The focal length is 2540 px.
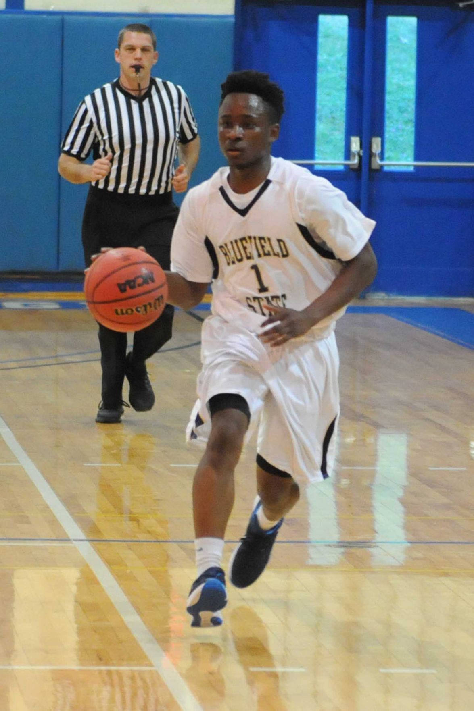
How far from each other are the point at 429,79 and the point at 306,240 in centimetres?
1655

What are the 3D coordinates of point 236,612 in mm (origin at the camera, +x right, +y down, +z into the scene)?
(-1, 776, 7667)

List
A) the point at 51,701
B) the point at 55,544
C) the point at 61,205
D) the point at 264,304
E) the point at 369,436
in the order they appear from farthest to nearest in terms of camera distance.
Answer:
1. the point at 61,205
2. the point at 369,436
3. the point at 55,544
4. the point at 264,304
5. the point at 51,701

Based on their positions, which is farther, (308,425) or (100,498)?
(100,498)

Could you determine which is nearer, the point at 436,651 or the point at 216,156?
the point at 436,651

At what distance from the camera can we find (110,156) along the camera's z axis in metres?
12.6

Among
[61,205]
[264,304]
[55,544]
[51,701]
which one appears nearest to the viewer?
[51,701]

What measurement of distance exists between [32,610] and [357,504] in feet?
9.53

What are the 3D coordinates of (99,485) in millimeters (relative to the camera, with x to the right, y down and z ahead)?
(-575, 545, 10621)

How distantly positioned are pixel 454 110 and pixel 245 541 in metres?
16.5

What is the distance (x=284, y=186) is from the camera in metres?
7.57

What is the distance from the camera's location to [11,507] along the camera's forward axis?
9935 mm

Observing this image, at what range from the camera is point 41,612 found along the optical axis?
7.54 meters

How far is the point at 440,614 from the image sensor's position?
766 cm

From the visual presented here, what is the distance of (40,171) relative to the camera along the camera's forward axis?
23423 millimetres

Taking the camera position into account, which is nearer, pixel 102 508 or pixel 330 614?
pixel 330 614

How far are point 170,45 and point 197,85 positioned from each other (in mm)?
473

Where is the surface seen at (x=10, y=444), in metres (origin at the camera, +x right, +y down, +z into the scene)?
(-1.08, 0.42, 12.14)

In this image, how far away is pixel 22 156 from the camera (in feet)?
76.7

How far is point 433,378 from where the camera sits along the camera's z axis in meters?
16.0

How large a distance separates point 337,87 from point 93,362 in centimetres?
790

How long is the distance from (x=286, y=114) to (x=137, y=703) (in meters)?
17.8

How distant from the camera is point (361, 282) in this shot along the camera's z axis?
756 cm
